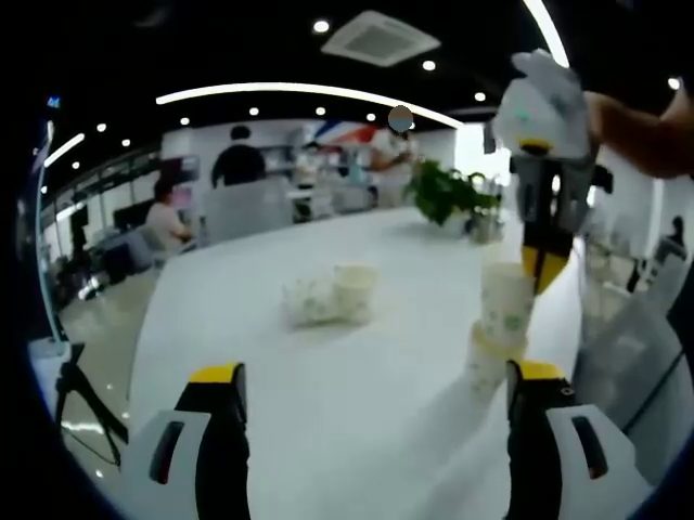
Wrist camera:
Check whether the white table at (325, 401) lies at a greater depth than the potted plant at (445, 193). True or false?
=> False
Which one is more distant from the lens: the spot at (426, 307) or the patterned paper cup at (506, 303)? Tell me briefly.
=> Farther: the spot at (426, 307)
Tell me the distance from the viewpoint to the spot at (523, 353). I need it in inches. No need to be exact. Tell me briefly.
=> 8 in.
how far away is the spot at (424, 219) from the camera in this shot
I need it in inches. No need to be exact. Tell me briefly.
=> I'd say 48 in.
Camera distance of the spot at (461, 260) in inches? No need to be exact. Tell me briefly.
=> 26 in.
